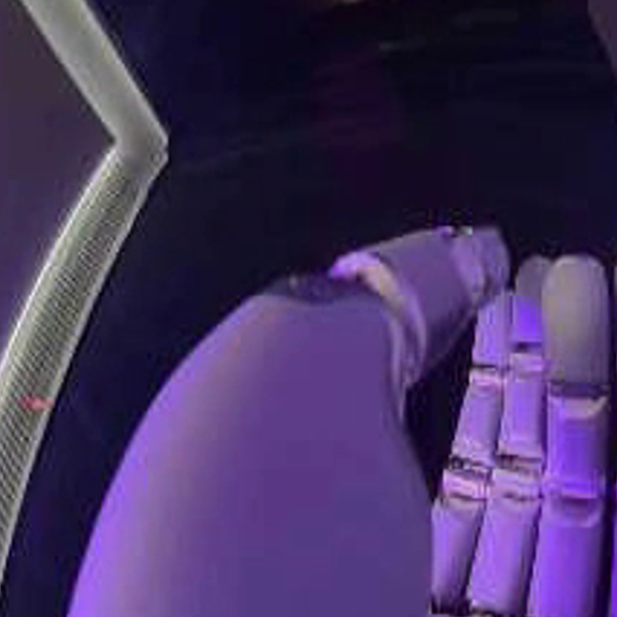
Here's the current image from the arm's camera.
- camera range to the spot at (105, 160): 143 cm.
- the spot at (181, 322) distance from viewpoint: 109 cm.
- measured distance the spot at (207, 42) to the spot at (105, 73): 46 cm.
